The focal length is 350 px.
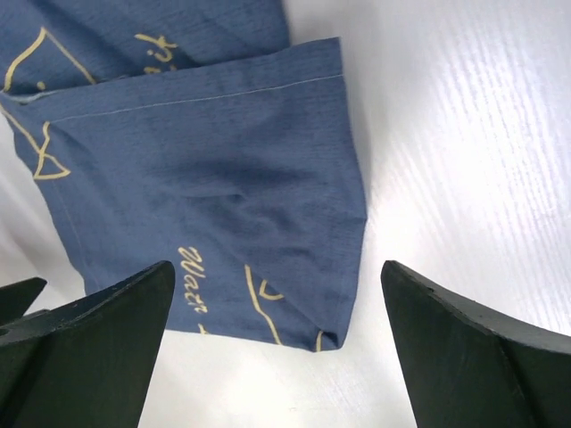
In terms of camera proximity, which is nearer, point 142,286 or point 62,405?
point 62,405

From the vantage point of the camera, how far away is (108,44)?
0.249m

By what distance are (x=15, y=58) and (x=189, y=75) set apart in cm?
15.9

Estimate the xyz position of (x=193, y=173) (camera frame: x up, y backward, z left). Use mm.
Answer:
(35, -279, 74)

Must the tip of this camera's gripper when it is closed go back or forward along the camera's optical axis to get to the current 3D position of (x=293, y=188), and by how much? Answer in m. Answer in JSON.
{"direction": "forward", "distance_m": 0.111}

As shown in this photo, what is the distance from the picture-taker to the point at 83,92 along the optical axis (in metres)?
0.261

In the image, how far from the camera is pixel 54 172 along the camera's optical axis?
0.323m

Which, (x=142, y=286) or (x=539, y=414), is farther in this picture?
(x=142, y=286)

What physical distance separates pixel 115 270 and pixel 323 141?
26.0 cm

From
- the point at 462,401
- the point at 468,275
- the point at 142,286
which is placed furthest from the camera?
the point at 468,275

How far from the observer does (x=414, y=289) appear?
0.114m

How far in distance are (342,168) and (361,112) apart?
0.038 meters

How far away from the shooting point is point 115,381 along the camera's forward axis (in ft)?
0.317

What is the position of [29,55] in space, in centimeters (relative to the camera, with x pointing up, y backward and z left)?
(12.7, -27.2, 20.1)

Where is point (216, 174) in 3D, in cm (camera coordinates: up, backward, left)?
(3.3, -27.3, 5.4)

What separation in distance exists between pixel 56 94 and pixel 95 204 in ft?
0.329

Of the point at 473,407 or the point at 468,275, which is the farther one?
the point at 468,275

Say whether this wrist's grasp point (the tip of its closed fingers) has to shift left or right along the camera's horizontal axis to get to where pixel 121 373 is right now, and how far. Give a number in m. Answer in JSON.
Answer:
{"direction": "left", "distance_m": 0.044}

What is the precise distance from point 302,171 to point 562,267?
0.620 ft

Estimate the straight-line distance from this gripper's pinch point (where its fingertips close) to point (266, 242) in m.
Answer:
0.143

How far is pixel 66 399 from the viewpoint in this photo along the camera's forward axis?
0.075m

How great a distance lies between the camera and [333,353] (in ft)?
1.085

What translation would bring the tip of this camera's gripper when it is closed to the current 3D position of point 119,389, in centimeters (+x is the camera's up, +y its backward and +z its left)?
(-2.9, 5.0, 4.4)

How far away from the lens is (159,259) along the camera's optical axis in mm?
335

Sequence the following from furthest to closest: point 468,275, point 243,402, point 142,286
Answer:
point 243,402 → point 468,275 → point 142,286

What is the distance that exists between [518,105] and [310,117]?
121 mm

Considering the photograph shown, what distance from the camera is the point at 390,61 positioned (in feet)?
0.678
